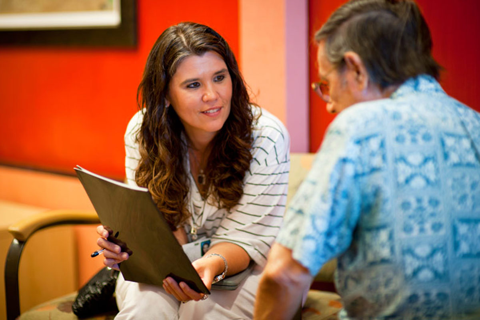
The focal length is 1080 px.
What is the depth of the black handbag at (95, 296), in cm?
255.8
